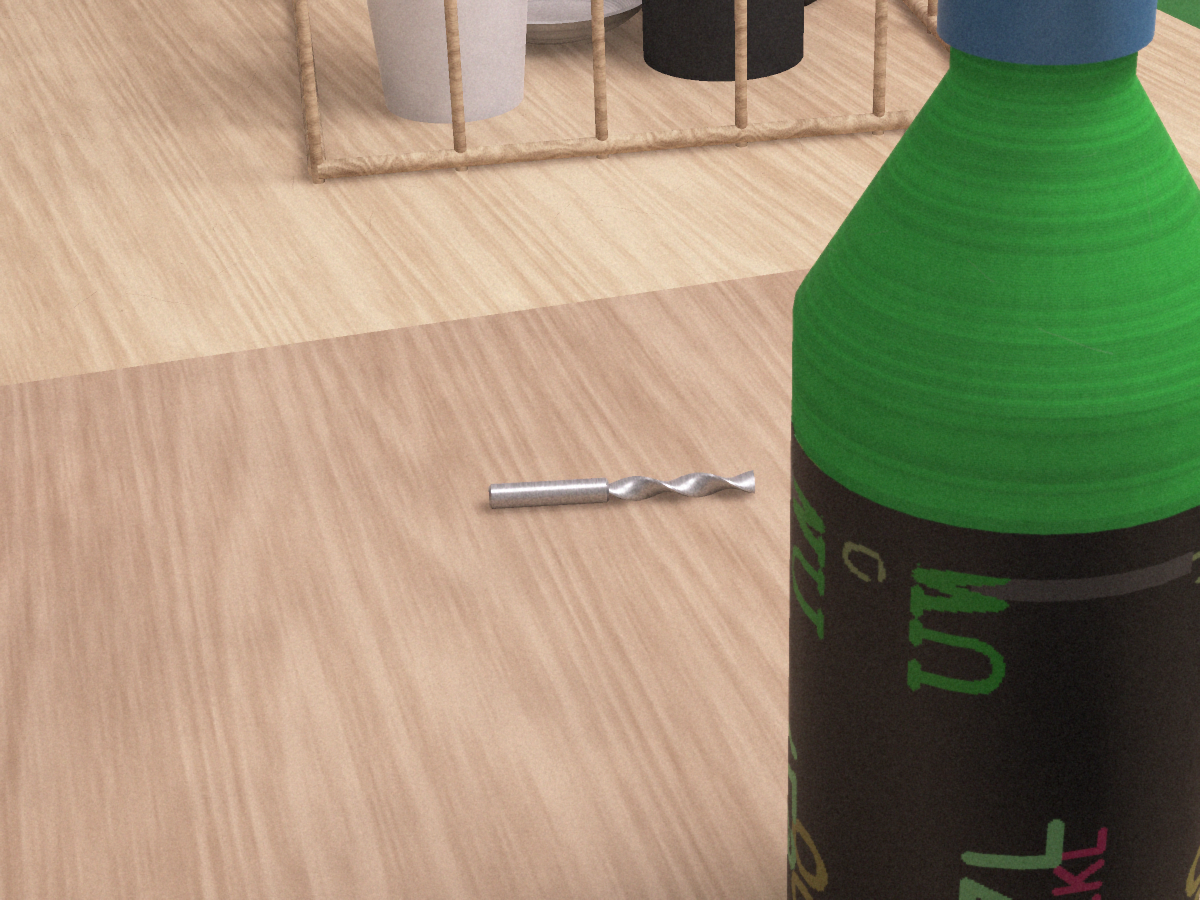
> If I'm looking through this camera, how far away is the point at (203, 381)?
60.8 centimetres.
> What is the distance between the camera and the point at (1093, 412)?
30.2 centimetres.
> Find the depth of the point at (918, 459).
31.2 centimetres.
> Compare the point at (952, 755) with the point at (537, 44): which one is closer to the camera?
The point at (952, 755).
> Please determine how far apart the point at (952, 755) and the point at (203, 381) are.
32.6 centimetres.
